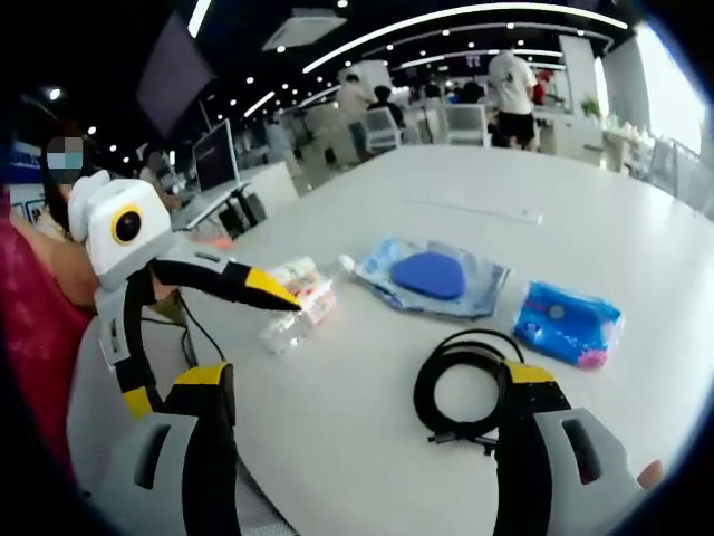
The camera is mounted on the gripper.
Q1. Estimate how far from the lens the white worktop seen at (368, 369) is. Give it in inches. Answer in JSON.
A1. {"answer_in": 9.7}

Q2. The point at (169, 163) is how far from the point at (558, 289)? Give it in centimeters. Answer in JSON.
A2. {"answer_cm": 506.8}

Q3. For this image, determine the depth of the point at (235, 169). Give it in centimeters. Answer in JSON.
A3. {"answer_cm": 67.8}

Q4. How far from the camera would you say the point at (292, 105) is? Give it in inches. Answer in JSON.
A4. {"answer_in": 172.1}

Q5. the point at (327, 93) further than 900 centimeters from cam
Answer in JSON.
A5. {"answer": false}

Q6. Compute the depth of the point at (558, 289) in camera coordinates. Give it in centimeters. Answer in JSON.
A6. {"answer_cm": 19.9}

